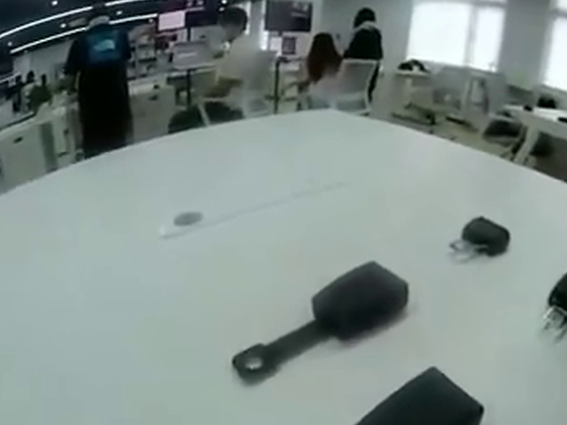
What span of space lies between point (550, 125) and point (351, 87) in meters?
1.829

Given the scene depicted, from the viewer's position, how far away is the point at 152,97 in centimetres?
275.0

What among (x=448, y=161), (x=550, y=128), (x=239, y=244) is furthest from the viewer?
(x=550, y=128)

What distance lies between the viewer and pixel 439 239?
413 millimetres

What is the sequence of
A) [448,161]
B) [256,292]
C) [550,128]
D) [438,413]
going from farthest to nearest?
[550,128], [448,161], [256,292], [438,413]

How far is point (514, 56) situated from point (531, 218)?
175.06 inches

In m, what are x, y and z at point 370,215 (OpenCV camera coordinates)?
(0.116, 0.003, 0.479)

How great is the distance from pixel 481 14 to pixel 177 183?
4956 millimetres

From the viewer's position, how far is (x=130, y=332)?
0.299 meters

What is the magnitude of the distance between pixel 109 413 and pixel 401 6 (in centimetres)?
593.1

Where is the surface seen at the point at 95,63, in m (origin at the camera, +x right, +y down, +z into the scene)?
(-1.354, -1.047, 2.155)

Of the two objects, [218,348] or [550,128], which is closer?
[218,348]

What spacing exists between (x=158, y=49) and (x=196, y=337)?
385.3 cm

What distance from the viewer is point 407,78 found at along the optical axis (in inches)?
159.77

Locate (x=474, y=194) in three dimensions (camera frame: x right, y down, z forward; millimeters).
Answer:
(311, -37, 544)

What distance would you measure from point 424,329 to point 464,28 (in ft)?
16.918

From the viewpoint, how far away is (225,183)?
0.606 metres

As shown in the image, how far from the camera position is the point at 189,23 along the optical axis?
339.7cm

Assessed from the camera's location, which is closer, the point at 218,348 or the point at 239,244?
the point at 218,348

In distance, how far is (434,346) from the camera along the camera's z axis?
260 mm

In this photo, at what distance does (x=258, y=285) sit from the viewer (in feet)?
1.149

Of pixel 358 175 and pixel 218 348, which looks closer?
pixel 218 348

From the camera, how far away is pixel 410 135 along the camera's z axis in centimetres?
90.1
